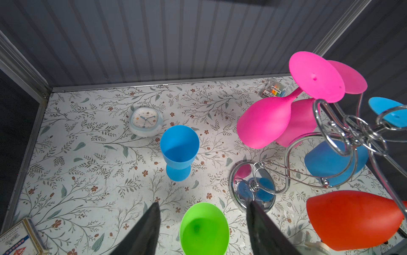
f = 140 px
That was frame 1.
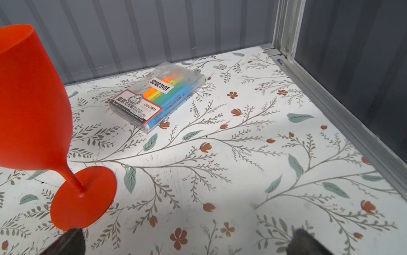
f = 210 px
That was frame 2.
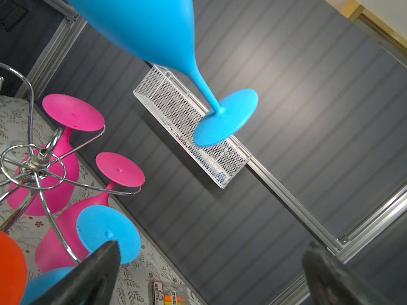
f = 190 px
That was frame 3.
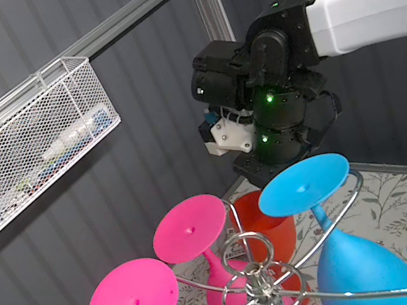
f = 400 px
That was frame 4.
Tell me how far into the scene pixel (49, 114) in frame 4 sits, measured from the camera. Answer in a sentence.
I'd say 54.6 cm.
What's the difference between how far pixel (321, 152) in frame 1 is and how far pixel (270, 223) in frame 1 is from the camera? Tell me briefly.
23.7 cm.
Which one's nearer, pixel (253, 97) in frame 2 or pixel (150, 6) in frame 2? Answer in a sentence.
The nearer one is pixel (253, 97) in frame 2.
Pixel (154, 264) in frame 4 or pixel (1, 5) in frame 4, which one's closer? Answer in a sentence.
Pretty sure it's pixel (154, 264) in frame 4.
